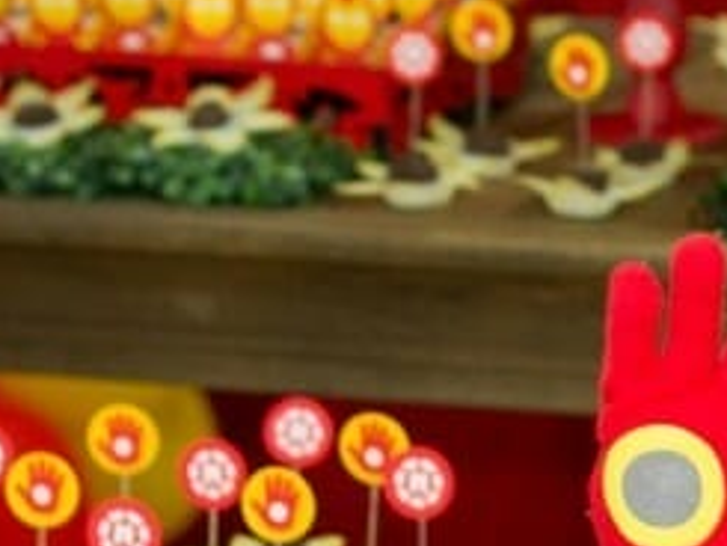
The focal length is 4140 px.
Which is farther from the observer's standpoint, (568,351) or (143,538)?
(568,351)

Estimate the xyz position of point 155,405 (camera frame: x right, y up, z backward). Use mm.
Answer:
(-201, -128, -4037)

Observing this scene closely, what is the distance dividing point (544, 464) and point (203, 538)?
1.22 feet

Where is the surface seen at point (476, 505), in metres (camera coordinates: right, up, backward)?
(0.12, -0.25, -4.38)

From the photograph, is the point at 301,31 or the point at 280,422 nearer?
the point at 280,422

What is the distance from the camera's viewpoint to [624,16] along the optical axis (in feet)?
11.5

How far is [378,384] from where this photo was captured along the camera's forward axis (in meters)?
3.32

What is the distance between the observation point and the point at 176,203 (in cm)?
333

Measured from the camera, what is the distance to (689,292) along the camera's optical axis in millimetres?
1660

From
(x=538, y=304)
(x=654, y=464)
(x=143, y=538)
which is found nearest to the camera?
(x=654, y=464)

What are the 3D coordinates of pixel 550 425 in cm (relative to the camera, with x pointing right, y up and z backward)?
(20, -16, -434)

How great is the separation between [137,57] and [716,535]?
5.91 ft

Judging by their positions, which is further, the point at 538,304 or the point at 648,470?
the point at 538,304

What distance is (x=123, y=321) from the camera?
3395mm

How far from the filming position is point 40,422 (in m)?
4.04

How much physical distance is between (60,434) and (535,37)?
0.62 metres

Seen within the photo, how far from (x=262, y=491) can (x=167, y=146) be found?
1000mm

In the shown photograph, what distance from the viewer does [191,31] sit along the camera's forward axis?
137 inches

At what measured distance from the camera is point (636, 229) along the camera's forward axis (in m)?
3.21

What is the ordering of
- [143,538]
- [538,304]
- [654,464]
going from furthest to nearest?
[538,304] > [143,538] > [654,464]

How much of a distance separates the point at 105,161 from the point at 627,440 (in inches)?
67.2

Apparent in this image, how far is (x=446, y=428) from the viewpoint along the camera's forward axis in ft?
14.3

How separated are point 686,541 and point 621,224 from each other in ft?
5.01
